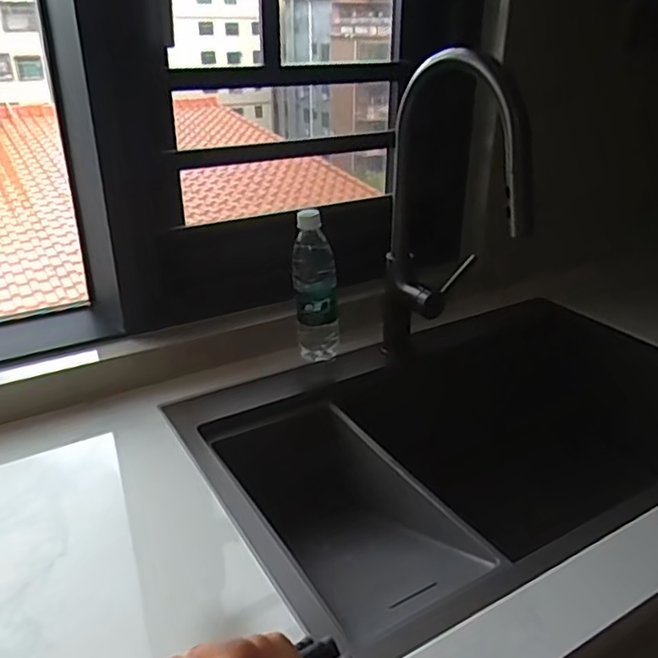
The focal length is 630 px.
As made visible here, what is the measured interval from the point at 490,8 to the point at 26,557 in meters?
0.915

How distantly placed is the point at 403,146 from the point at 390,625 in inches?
22.68

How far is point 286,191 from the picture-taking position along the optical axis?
3.500 feet

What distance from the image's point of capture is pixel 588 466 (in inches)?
40.85

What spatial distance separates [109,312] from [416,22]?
62.1 centimetres

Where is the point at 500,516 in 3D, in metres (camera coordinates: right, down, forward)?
(0.304, 0.333, 1.117)

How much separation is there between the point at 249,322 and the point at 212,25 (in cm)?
63.6

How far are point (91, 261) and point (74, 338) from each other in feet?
0.415

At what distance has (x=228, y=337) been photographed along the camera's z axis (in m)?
0.904

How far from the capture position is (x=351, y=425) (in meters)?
0.835

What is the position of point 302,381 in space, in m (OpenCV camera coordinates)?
(-0.040, 0.080, 0.958)

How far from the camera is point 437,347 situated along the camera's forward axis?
1093mm

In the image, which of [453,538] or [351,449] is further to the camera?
[351,449]

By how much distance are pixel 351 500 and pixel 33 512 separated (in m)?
0.393

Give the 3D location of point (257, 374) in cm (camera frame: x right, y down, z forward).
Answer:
(-10.5, 6.8, 92.9)

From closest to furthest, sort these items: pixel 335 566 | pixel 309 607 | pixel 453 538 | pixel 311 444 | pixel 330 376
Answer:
pixel 309 607 < pixel 453 538 < pixel 335 566 < pixel 311 444 < pixel 330 376

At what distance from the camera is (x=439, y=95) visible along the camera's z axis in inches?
36.21

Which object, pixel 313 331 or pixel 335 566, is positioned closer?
pixel 335 566

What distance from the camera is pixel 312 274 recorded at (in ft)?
2.853

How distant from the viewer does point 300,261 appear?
868 mm

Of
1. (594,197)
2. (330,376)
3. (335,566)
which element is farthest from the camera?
(594,197)

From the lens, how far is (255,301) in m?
0.910

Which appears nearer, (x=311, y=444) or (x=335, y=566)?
(x=335, y=566)
